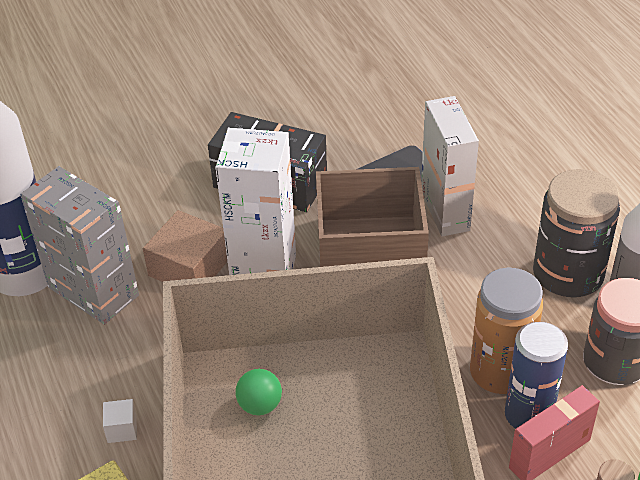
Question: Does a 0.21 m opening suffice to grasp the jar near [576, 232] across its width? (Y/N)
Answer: Y.

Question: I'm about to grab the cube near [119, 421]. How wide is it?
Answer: 0.04 m.

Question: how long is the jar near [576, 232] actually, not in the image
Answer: 0.15 m.

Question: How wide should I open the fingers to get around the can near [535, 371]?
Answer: 0.05 m.

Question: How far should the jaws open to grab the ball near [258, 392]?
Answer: 0.05 m.

